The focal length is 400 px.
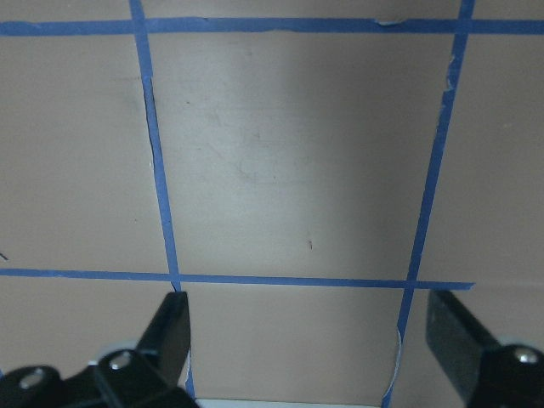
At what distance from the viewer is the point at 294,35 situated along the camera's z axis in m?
0.296

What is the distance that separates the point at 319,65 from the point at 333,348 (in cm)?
30.6

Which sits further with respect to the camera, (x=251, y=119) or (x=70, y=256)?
(x=70, y=256)

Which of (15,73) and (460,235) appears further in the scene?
(460,235)

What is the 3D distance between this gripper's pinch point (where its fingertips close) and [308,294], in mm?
259

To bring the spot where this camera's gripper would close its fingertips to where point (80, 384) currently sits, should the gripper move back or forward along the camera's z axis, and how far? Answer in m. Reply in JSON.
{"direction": "back", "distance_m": 0.062}

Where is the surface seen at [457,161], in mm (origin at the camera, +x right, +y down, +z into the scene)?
(151, -36, 337)

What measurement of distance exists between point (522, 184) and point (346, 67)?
187 mm

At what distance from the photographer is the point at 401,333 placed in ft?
1.413

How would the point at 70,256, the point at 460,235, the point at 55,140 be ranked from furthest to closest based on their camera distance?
the point at 70,256, the point at 460,235, the point at 55,140

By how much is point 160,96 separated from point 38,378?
0.267 metres

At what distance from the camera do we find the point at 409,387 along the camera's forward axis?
1.542 ft

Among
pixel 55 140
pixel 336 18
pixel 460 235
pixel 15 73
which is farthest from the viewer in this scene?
pixel 460 235

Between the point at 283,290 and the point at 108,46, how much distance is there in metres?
0.272

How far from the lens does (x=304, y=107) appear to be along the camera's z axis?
1.052ft

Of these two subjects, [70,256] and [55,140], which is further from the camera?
[70,256]

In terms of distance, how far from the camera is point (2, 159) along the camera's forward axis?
0.354 meters

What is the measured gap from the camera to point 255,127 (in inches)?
13.00

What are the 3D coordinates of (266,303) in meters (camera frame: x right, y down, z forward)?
(-0.013, 0.106, 0.419)

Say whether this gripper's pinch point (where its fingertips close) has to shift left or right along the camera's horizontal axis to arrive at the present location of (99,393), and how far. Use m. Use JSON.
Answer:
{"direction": "left", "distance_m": 0.052}

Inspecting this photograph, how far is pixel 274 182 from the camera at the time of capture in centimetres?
35.3

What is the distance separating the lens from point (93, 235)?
15.29 inches

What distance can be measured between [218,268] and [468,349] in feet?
1.023

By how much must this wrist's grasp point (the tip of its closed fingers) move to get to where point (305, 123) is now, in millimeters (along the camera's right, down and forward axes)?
(10, -104, 167)

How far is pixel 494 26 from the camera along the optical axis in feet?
0.945

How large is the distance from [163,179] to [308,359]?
263mm

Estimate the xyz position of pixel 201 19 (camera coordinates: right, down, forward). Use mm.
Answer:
(-57, -136, 294)
